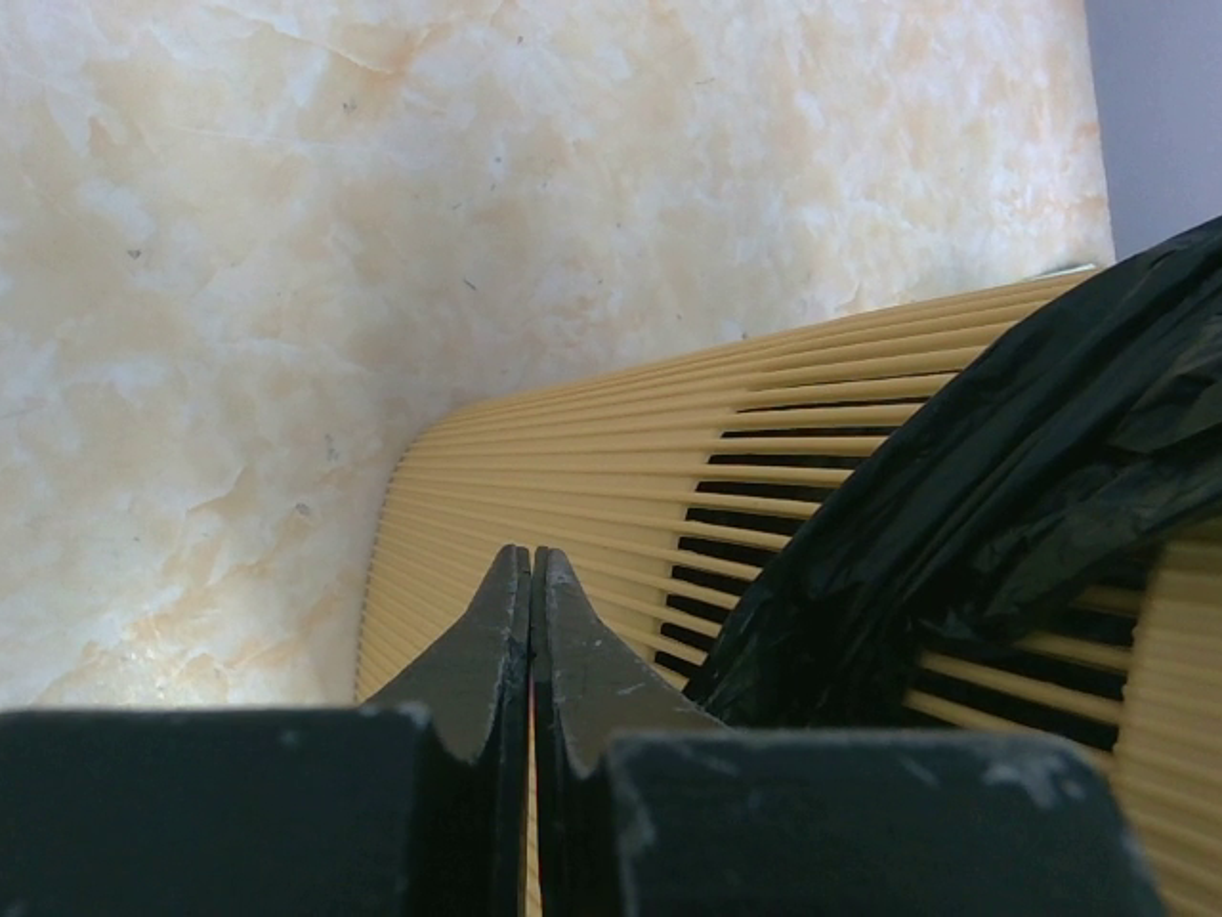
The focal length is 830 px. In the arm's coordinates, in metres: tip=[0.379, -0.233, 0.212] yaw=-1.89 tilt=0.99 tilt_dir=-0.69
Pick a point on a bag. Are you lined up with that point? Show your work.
Bag: at (1085, 402)
Where the gripper would land if it went straight down: (289, 518)
Offset right in the picture: about 0.052 m
Offset up in the picture: about 0.027 m
Picture right, in the arm's axes = (cos(yaw), sin(yaw)) = (cos(-1.89), sin(-1.89)) = (-0.314, -0.949)
Picture up, in the arm's axes = (-sin(yaw), cos(yaw)) = (0.949, -0.314)
Move = offset right * picture right + offset up * picture up = 0.052 * (-0.314, -0.949) + 0.027 * (0.949, -0.314) = (0.009, -0.058) m
Target = tip + move = (0.379, -0.233) + (0.009, -0.058) = (0.388, -0.291) m
Distance to move = sqrt(0.009^2 + (-0.058)^2) = 0.059 m
Lined up (within 0.02 m)? 0.059 >= 0.02, so no
